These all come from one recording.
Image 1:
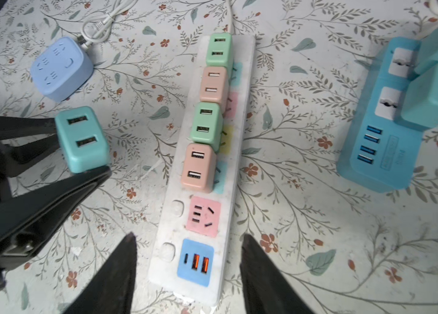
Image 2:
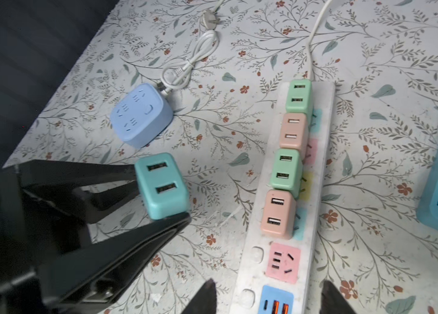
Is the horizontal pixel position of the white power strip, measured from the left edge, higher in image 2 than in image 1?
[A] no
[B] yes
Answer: [B] yes
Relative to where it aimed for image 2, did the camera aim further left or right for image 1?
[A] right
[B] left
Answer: [A] right
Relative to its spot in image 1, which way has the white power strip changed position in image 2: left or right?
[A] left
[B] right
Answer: [B] right
